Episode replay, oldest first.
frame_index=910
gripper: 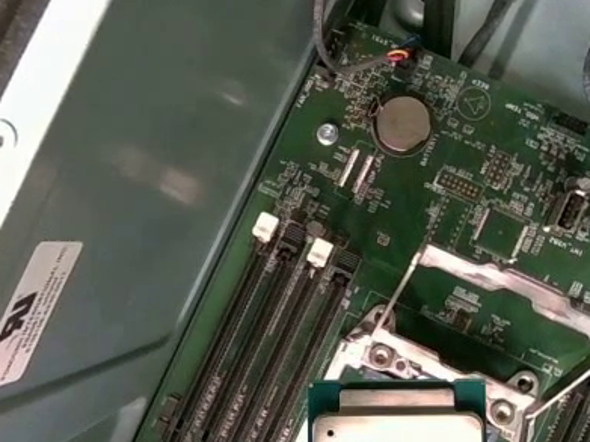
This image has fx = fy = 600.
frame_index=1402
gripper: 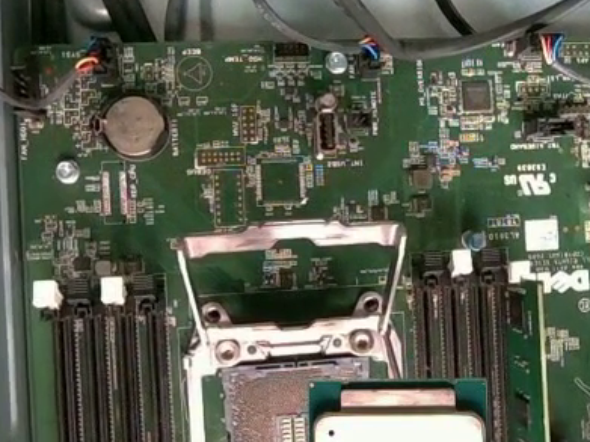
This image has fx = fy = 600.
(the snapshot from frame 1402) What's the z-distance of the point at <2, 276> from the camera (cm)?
About 20.3 centimeters from the camera.
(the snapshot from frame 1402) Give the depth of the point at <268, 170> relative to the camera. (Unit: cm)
21.4 centimeters.
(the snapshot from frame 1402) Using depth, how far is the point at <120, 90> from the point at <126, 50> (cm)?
1.4 centimeters
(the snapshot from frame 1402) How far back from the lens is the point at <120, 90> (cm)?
21.4 centimeters.
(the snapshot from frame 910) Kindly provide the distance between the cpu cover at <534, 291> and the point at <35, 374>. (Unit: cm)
Looks like 16.0 centimeters.
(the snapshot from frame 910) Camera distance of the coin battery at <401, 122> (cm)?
That's 21.3 centimeters.
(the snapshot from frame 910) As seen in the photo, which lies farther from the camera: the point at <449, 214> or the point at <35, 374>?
The point at <449, 214> is the farther one.
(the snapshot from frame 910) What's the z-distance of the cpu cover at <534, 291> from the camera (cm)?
The depth is 20.7 centimeters.
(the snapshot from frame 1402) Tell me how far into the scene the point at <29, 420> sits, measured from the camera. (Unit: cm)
Roughly 20.9 centimeters.
